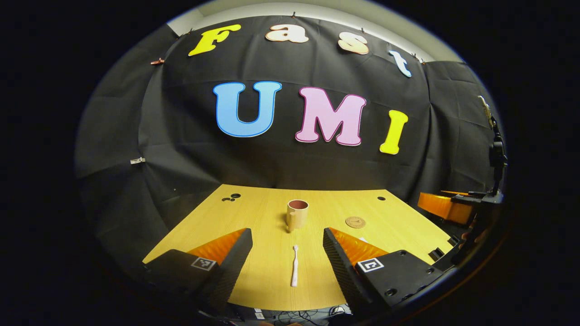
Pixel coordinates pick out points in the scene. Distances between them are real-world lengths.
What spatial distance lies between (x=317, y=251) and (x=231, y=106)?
75.4 cm

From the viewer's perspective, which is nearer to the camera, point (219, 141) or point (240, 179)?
point (219, 141)

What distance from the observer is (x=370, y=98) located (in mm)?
607

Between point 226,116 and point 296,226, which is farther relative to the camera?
point 226,116

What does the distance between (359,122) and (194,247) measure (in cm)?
91.9

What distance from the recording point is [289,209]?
0.456 metres

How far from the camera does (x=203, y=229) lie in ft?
1.273

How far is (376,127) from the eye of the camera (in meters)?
0.675

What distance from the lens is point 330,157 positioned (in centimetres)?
74.5

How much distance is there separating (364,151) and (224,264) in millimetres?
830

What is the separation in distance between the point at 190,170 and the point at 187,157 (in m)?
0.081

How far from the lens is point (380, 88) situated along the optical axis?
575 mm

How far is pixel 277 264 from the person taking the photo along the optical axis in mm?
307

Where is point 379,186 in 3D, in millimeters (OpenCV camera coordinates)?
(607, 149, 841)

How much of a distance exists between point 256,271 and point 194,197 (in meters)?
0.630

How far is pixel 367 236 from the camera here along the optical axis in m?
0.431

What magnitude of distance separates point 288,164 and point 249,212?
344 mm

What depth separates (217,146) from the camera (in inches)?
26.86

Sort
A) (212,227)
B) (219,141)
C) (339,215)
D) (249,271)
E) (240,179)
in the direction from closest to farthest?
1. (249,271)
2. (212,227)
3. (339,215)
4. (219,141)
5. (240,179)

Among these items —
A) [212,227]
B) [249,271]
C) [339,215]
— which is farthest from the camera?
[339,215]

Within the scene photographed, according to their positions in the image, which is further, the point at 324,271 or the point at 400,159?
the point at 400,159

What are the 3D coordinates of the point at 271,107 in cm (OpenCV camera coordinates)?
(-8.6, -31.4, 62.1)

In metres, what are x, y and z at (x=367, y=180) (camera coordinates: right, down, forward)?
(0.490, 0.096, 0.816)
